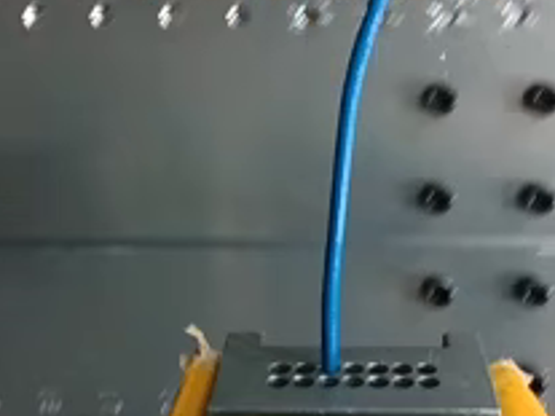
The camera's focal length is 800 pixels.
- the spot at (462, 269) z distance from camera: 24.7 cm
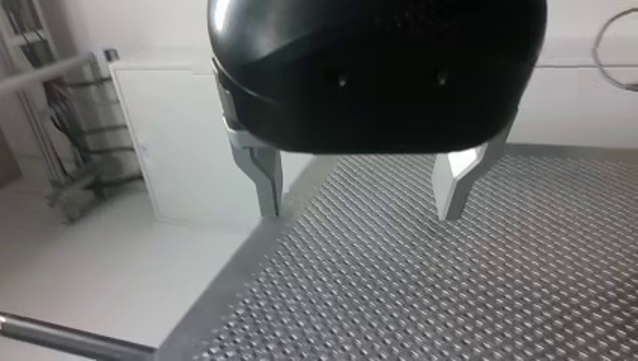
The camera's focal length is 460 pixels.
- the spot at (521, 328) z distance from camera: 49.2 cm
